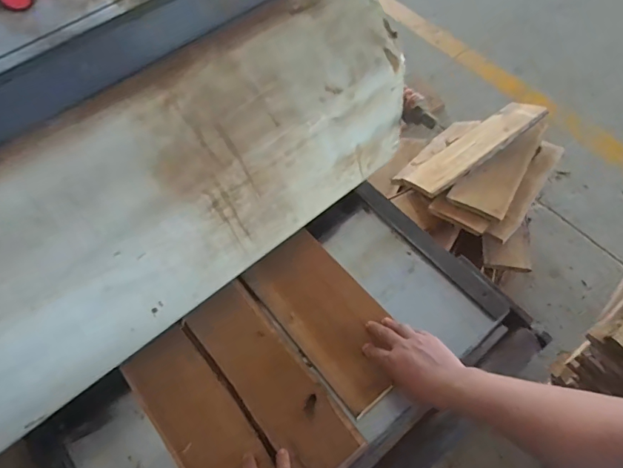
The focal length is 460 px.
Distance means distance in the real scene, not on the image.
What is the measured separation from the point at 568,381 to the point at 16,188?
98.4cm

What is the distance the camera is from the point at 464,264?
77.0cm

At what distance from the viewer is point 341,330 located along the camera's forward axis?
2.304 feet

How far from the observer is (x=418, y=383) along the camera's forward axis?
1.866ft

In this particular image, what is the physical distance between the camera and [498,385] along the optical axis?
0.50m

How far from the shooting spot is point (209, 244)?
1.980 ft

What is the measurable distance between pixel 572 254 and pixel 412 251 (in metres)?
1.14

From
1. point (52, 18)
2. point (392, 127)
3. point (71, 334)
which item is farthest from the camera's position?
point (392, 127)

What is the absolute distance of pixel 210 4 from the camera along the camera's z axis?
0.55 metres

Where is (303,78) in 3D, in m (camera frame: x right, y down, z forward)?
(-0.007, -0.189, 0.562)

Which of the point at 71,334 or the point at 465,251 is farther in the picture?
the point at 465,251

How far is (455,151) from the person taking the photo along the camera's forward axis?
146.3 cm

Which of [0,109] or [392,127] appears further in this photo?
[392,127]

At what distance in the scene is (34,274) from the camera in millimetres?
479

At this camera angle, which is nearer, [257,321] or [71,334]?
[71,334]

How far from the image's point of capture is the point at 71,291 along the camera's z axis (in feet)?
1.64

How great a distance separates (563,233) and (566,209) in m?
0.13

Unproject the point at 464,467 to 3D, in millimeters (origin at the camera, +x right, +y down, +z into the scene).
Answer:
(450, 679, 1270)

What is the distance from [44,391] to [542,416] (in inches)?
22.87

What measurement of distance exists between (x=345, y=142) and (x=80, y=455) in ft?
1.92

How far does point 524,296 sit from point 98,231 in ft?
4.72

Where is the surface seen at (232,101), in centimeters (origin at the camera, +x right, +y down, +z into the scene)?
(-8.7, -14.9, 53.4)

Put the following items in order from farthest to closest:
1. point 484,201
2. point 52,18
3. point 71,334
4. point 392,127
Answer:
1. point 484,201
2. point 392,127
3. point 71,334
4. point 52,18
